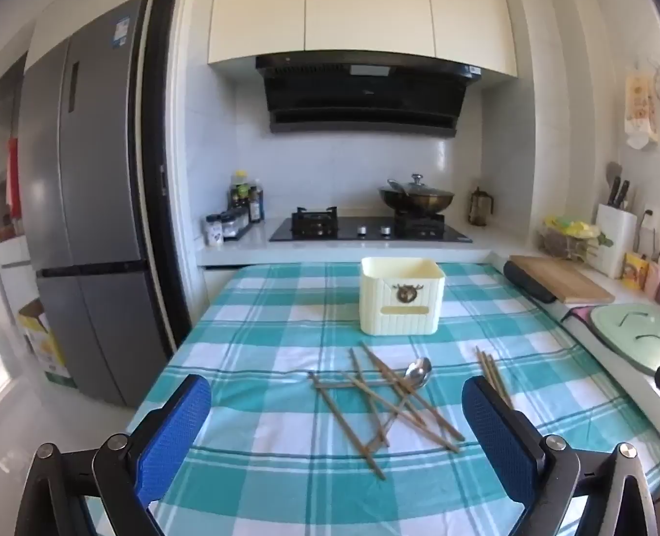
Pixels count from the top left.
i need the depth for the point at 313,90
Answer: 112.5 centimeters
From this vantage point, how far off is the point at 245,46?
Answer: 88.8 centimeters
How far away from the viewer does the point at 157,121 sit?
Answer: 73.7 centimeters
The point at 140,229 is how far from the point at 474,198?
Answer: 144.2 centimeters
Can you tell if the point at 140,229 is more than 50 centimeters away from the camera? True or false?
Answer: True
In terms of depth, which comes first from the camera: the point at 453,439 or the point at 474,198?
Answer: The point at 453,439
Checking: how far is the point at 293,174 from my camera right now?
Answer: 142.5 centimeters
